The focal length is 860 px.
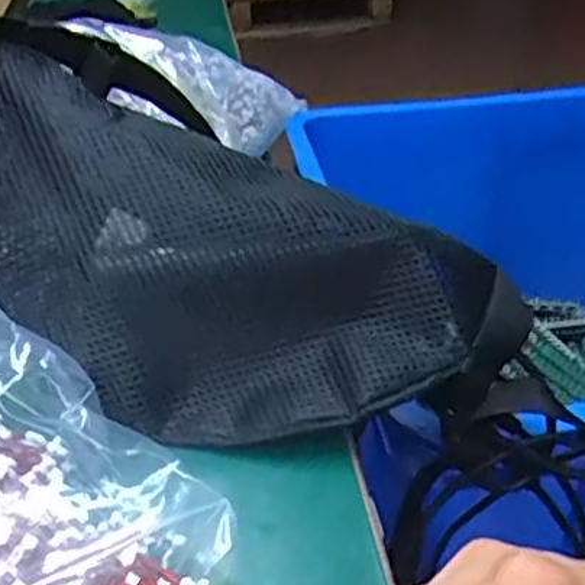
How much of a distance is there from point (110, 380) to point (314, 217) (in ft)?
0.39

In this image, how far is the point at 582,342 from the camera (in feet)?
3.02

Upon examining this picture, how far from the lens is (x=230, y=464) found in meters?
0.37

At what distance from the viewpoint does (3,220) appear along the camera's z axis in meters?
0.43

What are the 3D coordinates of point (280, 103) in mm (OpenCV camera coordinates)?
(-9, -140, 640)

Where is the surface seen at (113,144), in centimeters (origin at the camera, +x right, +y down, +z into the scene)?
(-9.0, -7.4, 43.6)

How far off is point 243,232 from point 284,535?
0.479 ft

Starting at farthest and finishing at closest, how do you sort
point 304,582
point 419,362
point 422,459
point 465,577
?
point 422,459, point 419,362, point 304,582, point 465,577

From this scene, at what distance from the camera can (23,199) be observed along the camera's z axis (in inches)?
16.90

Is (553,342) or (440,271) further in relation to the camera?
(553,342)

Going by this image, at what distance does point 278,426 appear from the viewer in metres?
0.38

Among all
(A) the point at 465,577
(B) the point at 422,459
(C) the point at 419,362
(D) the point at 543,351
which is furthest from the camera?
(D) the point at 543,351

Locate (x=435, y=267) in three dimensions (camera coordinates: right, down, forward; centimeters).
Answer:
(6.6, -1.2, 39.4)

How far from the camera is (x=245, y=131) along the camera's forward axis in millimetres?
598

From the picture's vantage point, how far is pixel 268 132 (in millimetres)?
616

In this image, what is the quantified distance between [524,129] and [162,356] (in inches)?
22.79

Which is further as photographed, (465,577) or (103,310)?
(103,310)

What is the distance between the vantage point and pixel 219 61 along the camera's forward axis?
23.66 inches

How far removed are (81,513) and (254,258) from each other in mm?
139

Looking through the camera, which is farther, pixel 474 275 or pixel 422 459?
pixel 422 459

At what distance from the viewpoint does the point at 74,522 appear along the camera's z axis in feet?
1.08

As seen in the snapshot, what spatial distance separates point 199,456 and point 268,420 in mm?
34

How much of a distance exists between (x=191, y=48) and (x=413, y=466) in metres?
0.32
